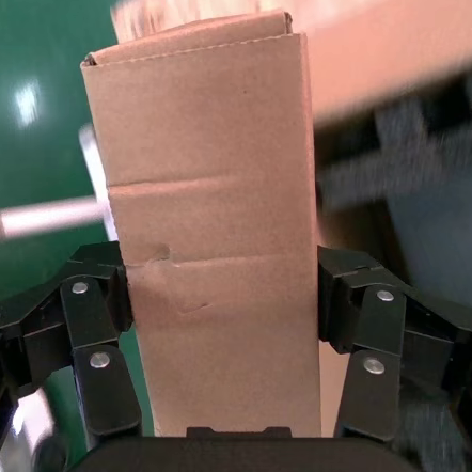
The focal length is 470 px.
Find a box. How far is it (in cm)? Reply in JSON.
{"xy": [198, 92], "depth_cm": 11.6}
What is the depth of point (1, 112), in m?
0.76
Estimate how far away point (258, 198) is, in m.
0.12
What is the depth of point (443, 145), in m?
0.42
